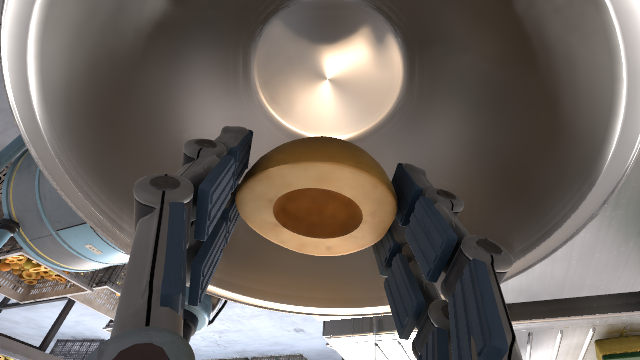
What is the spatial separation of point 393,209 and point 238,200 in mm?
67

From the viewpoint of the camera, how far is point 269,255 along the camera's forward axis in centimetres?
26.5

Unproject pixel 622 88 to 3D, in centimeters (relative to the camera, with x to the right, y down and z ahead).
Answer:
(10.3, -3.1, 11.2)

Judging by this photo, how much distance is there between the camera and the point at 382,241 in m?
0.159

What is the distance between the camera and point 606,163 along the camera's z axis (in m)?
0.135

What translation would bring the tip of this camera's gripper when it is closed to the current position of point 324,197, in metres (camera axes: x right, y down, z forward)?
(0.004, -0.004, 0.013)

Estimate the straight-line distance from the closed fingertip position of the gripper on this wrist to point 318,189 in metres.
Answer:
0.013

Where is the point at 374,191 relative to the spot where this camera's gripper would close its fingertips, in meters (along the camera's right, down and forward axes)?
(0.024, -0.008, -0.015)

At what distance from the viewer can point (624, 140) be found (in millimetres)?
125

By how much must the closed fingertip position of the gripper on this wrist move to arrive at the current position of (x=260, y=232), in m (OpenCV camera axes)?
(-0.027, 0.013, 0.011)

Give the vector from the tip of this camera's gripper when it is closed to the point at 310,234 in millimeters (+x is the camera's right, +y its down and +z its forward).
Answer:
(-3, 14, 12)

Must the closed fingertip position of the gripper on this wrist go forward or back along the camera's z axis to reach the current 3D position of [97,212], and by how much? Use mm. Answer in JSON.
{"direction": "forward", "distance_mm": 34}

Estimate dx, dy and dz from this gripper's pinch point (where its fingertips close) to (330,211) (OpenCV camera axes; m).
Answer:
(0.007, 0.003, 0.015)

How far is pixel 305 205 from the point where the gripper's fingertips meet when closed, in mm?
15

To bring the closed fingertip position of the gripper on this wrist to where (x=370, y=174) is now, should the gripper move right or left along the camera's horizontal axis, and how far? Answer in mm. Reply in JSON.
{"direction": "right", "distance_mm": 21}

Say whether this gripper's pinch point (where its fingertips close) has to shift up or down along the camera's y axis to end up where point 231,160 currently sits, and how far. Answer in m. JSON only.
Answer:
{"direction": "up", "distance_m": 0.019}

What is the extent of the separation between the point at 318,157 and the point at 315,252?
6.3 cm

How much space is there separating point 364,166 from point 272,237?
0.206 feet

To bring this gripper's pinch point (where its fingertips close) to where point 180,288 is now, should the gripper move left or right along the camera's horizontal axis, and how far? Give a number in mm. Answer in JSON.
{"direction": "left", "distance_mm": 24}

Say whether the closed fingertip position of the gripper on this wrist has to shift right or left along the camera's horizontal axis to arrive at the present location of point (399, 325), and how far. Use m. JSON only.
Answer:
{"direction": "right", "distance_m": 0.031}
